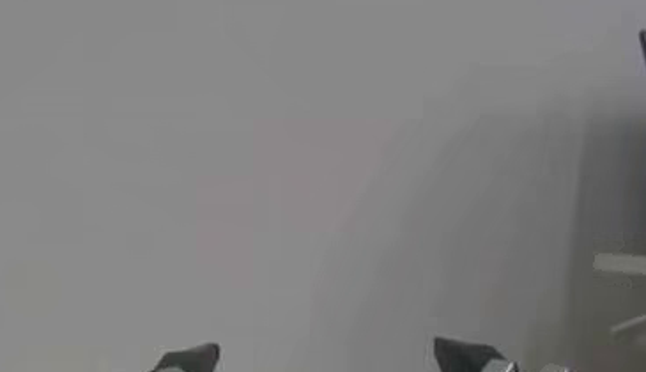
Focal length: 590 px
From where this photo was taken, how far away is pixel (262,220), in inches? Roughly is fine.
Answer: Maybe 23 in.
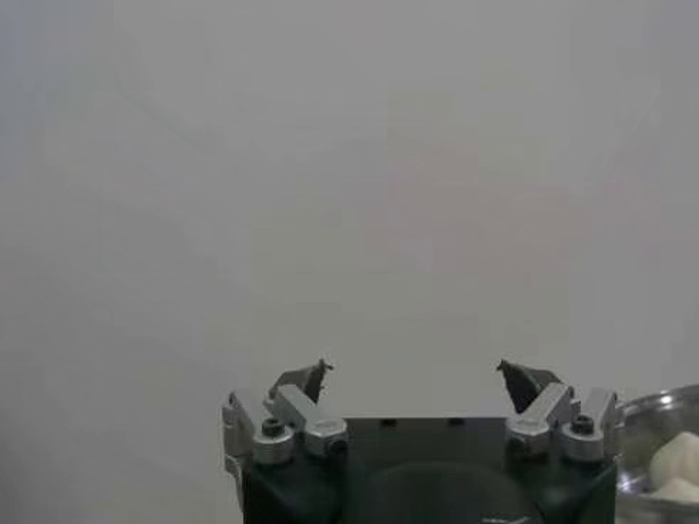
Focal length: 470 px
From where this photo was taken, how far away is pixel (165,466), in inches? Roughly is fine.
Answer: Maybe 27 in.
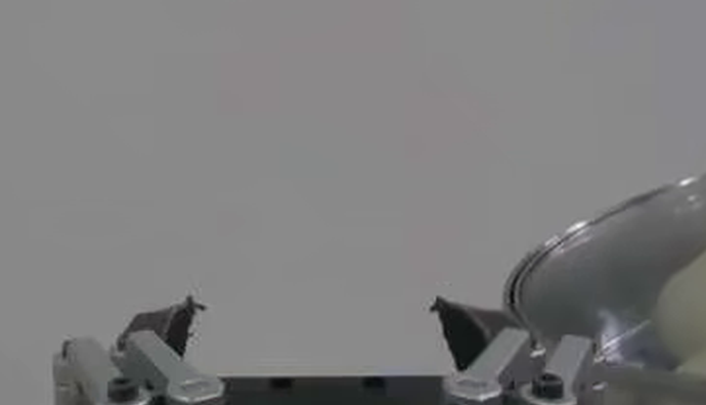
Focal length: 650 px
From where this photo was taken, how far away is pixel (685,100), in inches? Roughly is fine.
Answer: Maybe 26 in.
